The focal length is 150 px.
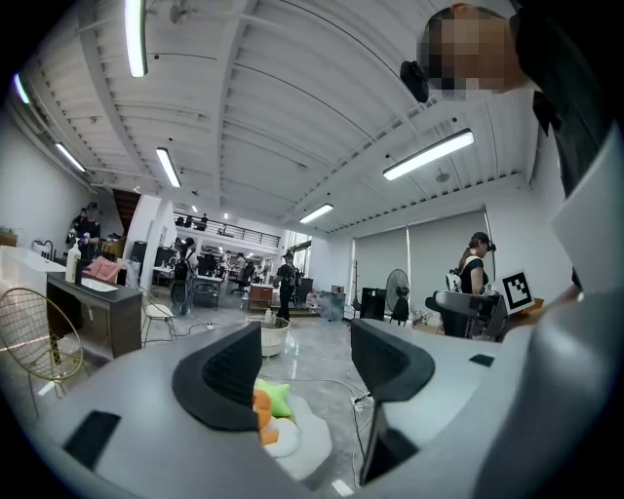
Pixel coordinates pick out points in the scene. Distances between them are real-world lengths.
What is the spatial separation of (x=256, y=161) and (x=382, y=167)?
77.15 inches

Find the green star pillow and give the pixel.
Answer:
(277,398)

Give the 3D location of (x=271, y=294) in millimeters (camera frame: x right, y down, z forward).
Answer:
(-936, 1166, 3737)

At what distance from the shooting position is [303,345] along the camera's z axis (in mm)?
2106

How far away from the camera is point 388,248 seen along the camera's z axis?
335.6 cm

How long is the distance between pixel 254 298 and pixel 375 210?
3.74 metres

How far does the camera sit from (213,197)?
10.647ft

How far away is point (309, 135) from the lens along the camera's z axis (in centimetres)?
157.0

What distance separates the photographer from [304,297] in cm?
482.2

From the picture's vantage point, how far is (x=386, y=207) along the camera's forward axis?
2999 mm

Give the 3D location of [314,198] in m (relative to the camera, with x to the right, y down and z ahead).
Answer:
(0.153, -1.085, 2.927)

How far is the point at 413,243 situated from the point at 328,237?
2863 millimetres

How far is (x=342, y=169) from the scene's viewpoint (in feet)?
6.73

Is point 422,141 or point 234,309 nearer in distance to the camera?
point 422,141

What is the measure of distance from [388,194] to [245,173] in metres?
2.74

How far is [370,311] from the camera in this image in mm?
2693

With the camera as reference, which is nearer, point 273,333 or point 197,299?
point 273,333

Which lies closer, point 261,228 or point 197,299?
point 197,299
